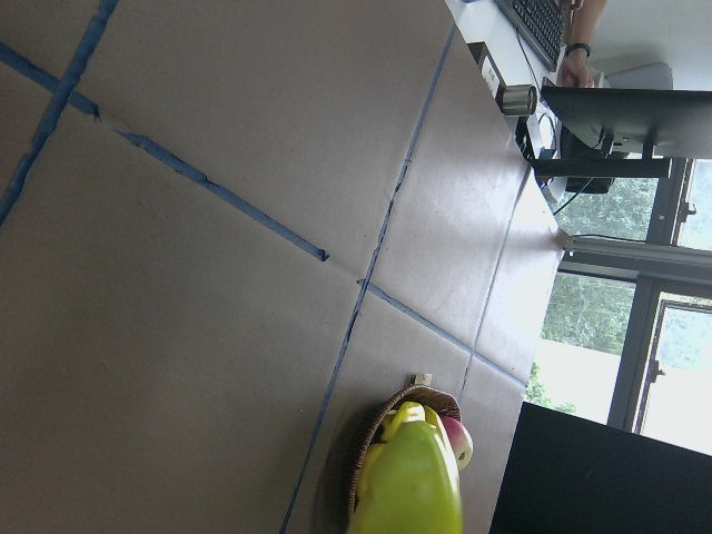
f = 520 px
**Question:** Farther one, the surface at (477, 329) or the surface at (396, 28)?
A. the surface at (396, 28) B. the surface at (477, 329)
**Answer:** B

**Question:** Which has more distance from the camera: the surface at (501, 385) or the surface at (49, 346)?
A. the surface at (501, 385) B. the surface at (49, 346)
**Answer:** A

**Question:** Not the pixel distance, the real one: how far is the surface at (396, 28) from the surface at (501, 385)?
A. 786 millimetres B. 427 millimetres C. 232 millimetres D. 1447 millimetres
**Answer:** A

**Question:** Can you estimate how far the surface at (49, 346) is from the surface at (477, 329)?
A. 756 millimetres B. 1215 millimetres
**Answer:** A

